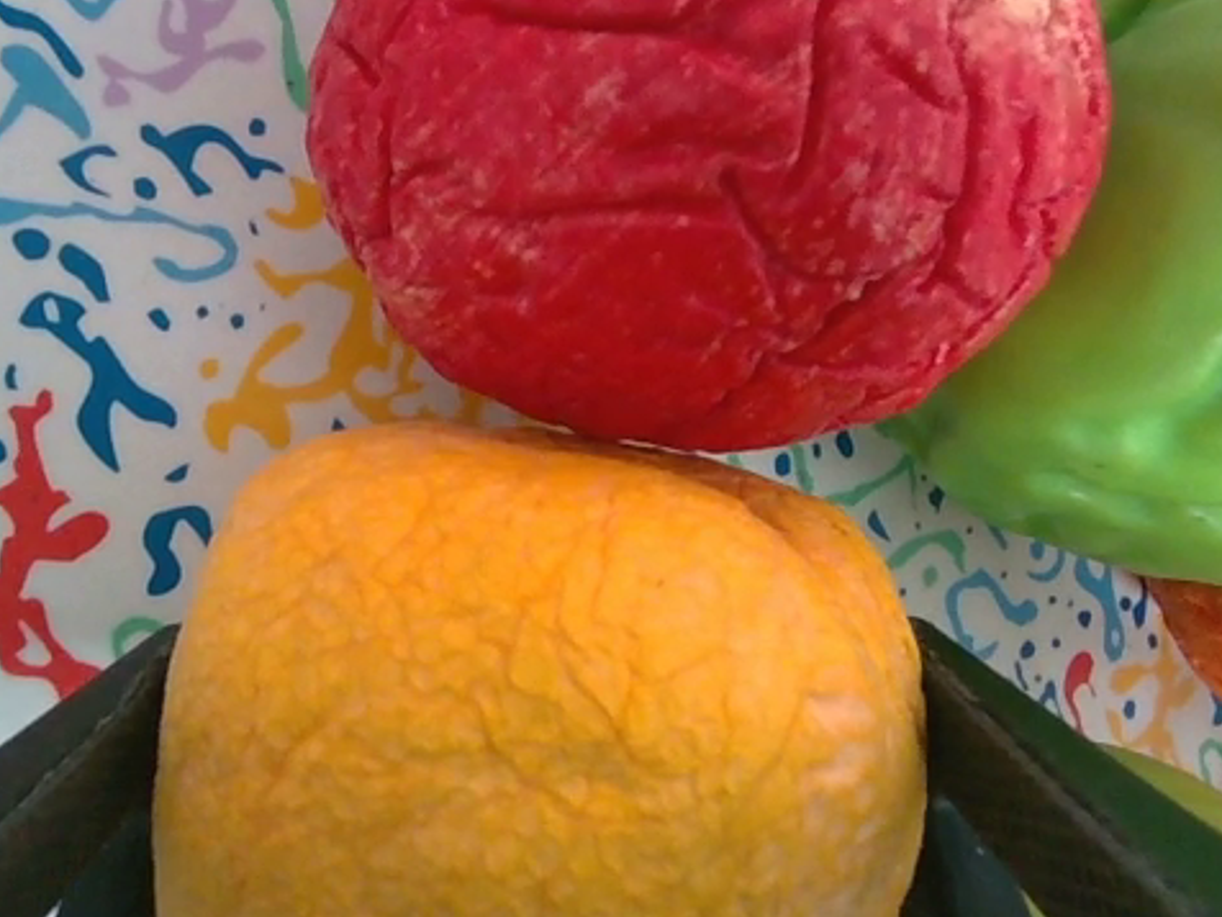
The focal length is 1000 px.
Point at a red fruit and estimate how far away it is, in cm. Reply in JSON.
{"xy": [704, 75], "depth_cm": 6.4}
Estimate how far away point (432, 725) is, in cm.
6.8
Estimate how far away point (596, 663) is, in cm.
6.9
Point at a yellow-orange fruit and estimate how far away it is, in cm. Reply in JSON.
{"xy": [537, 692], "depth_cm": 6.8}
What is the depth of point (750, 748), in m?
0.069
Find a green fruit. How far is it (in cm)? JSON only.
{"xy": [1218, 332], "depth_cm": 8.5}
